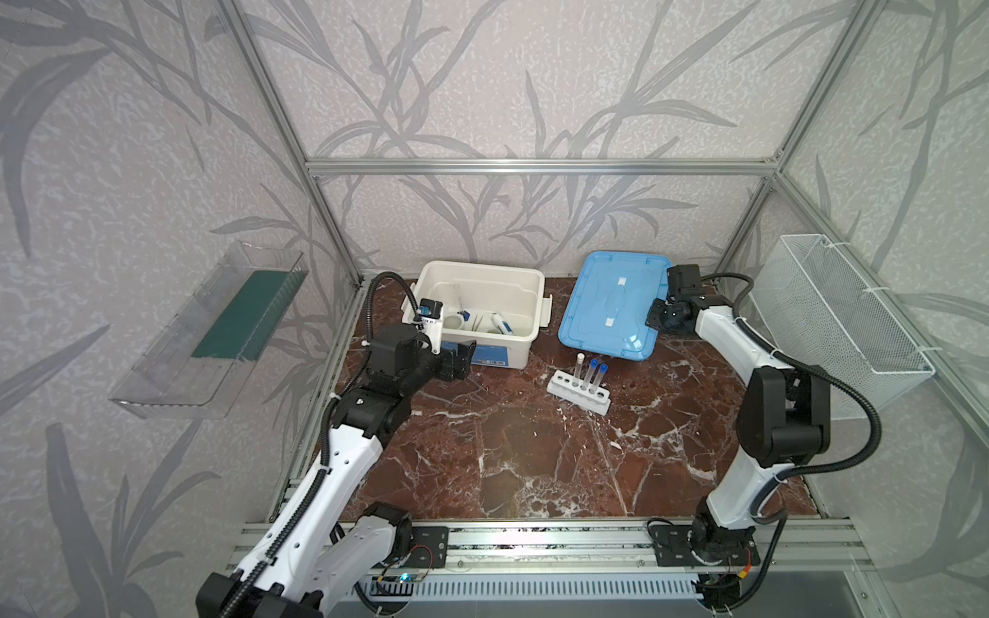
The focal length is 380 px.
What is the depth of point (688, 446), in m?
0.897
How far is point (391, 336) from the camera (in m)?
0.561
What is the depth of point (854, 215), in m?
0.784
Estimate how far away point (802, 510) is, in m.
0.806
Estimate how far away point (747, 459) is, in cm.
55.1
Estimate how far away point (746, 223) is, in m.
1.101
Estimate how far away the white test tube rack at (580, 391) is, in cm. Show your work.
Edges: (548, 378), (611, 404)
Actual size ≈ 16.5 cm
Apparent size = sqrt((611 - 548)^2 + (404 - 378)^2) = 68 px
Depth = focal length * actual size / apparent size = 380 * 16.5 / 68 = 92.2 cm
